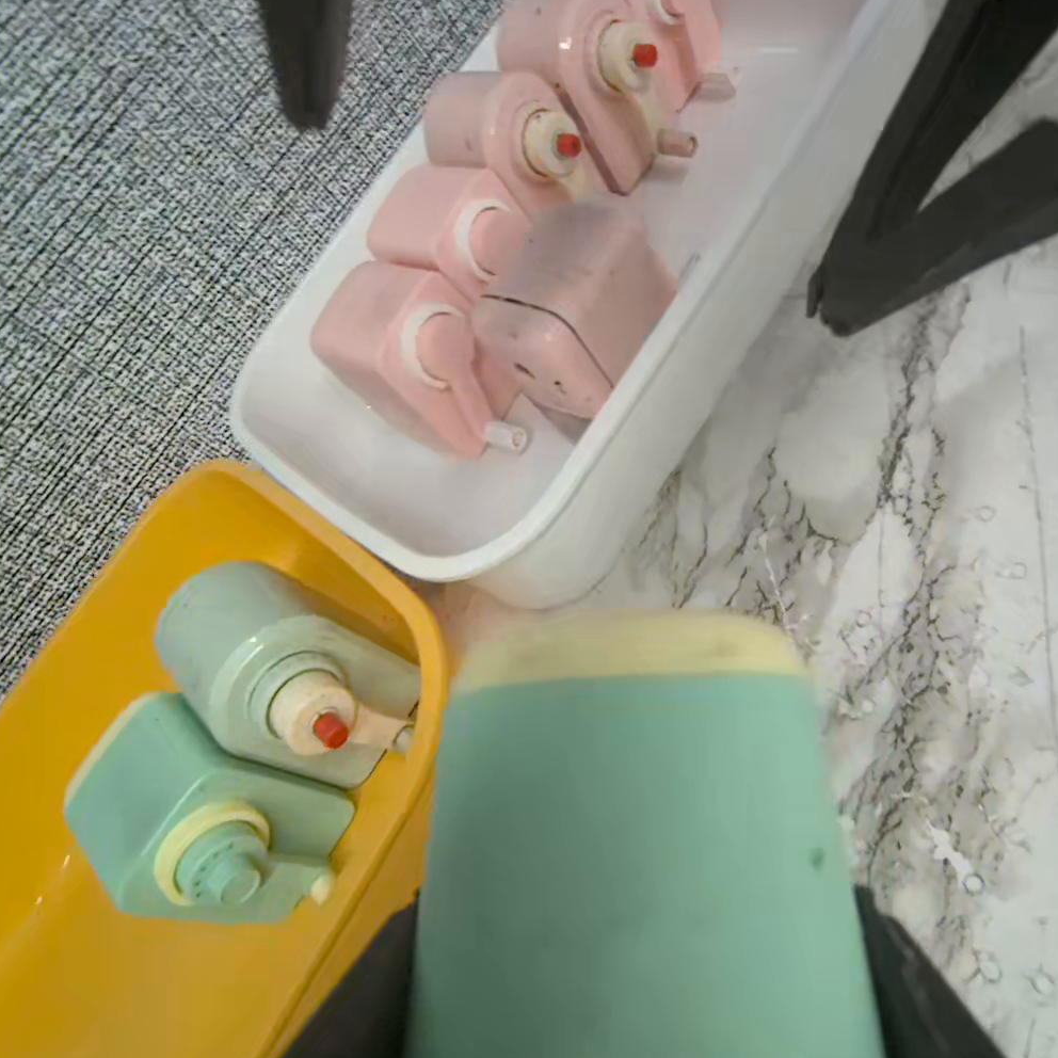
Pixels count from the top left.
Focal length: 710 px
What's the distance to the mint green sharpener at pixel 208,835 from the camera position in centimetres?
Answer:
24.1
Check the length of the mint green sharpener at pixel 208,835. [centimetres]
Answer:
9.2
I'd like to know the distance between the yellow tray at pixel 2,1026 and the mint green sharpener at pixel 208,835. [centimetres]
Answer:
21.6
